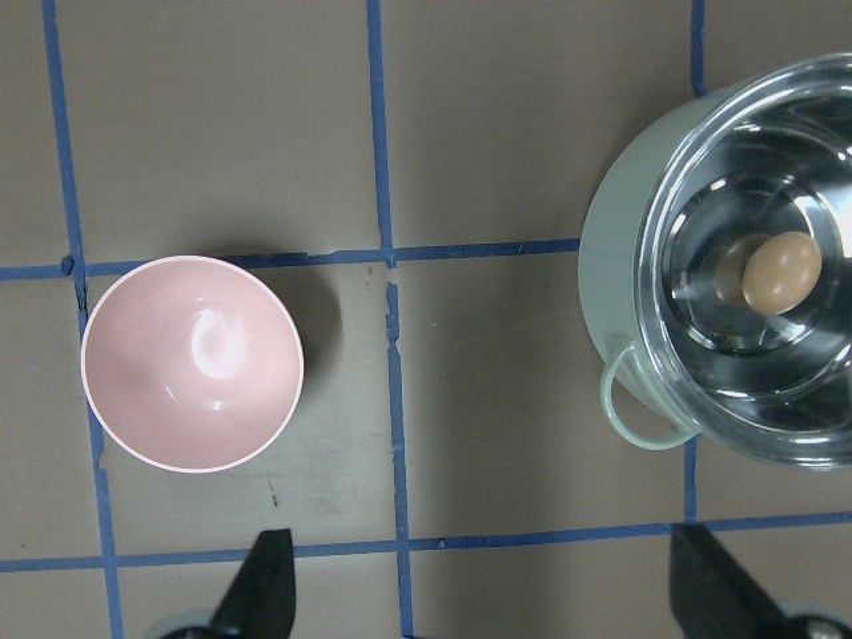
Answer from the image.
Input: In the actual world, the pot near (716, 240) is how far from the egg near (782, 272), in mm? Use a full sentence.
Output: Measured point to point, the pot near (716, 240) and the egg near (782, 272) are 53mm apart.
